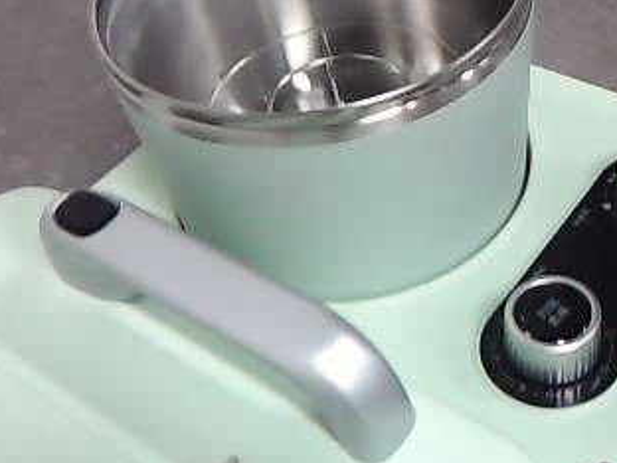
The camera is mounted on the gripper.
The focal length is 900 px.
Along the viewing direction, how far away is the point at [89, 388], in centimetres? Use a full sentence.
The camera depth at the point at [89, 388] is 29.8 centimetres.
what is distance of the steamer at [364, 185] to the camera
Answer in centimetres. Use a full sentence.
Looking through the camera, the steamer at [364, 185] is about 29.9 centimetres away.
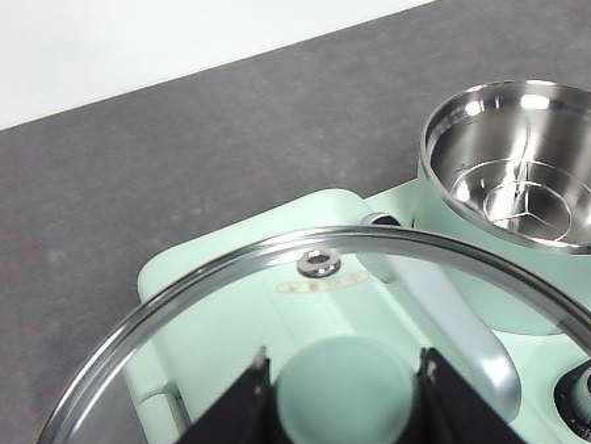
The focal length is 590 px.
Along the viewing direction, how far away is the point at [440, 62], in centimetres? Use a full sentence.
The camera depth at the point at [440, 62] is 68.6 centimetres.
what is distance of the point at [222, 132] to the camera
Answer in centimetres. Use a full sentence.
Looking through the camera, the point at [222, 132] is about 61.9 centimetres away.
